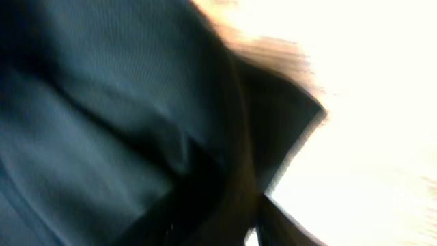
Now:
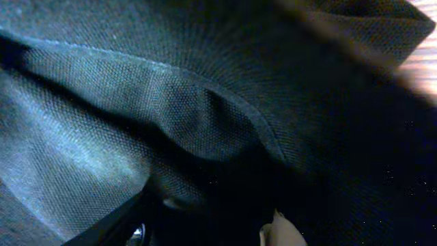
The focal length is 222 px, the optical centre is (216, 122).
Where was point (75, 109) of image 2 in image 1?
[88, 136]
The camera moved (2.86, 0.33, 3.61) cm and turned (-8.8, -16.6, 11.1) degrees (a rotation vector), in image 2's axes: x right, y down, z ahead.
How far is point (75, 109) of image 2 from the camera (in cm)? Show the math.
In image 1: (88, 136)
Lens distortion: small
Corrected for the turn = (88, 136) rotated by (8.8, 16.6, -11.1) degrees = (165, 118)
Parallax in x = 165 - 75 = 90 px
Pixels from centre = 165 - 216 = -51 px
Depth = (focal length * move right - pixels from centre * move ahead) / parallax = (222 * 2.86 - (-51) * 3.61) / 90 = (634.92 - (-184.11)) / 90 = 819.03 / 90 = 9.1 cm
